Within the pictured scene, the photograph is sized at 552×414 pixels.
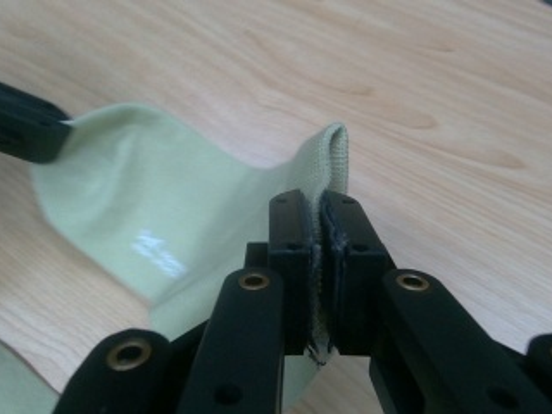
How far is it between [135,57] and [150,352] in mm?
238

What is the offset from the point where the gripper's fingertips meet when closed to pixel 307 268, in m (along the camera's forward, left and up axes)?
(-0.033, 0.001, -0.006)

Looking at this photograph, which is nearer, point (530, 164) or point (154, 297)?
point (154, 297)

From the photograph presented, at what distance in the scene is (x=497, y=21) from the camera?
0.255 meters

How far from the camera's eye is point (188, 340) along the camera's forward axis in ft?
0.218

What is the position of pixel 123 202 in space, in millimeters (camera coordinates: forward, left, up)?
(192, 78, 2)

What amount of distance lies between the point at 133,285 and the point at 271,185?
83mm

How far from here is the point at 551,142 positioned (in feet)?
0.682

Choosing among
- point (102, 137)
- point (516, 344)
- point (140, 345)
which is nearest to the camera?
point (140, 345)

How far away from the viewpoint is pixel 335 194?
0.111 m

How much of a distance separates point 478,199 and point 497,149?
36 mm

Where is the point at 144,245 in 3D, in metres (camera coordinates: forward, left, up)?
(0.182, 0.064, -0.019)

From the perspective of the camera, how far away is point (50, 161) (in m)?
0.189

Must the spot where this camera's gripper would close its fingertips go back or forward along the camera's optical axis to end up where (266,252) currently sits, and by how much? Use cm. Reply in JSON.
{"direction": "back", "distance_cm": 2.4}

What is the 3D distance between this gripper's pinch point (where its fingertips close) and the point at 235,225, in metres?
0.078

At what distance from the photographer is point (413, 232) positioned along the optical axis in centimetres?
18.5

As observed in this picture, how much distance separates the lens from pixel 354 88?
9.05 inches

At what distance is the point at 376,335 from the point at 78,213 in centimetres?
16.5

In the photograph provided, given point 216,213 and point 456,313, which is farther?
point 216,213

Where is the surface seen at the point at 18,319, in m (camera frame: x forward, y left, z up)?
(0.169, 0.118, -0.052)

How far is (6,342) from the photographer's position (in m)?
0.165

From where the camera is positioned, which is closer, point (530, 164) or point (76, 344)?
point (76, 344)

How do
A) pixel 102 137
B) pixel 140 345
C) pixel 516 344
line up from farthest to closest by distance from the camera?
pixel 102 137
pixel 516 344
pixel 140 345

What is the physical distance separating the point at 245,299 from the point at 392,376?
0.031 meters

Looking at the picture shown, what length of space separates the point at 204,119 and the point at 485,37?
194mm

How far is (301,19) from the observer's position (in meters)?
0.261

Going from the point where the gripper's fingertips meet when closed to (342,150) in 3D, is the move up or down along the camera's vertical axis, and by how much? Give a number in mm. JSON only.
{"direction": "up", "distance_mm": 26}
